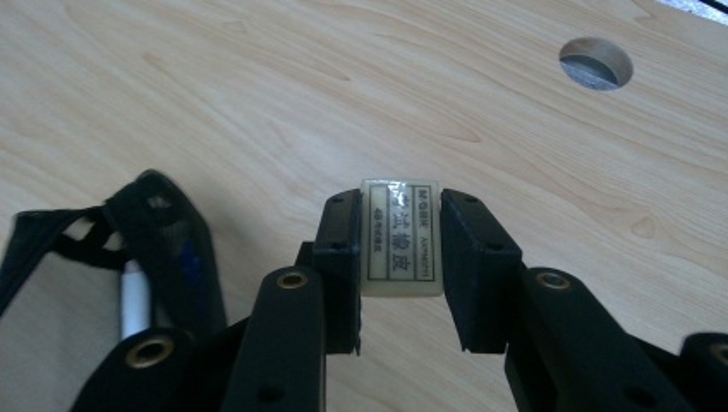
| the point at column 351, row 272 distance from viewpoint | 78 mm |
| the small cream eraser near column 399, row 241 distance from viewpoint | 104 mm |
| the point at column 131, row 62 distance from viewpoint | 270 mm |
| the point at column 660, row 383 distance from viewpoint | 48 mm |
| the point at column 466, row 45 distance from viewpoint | 271 mm |
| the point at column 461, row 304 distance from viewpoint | 84 mm |
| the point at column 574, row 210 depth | 217 mm |
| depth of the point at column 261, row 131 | 243 mm |
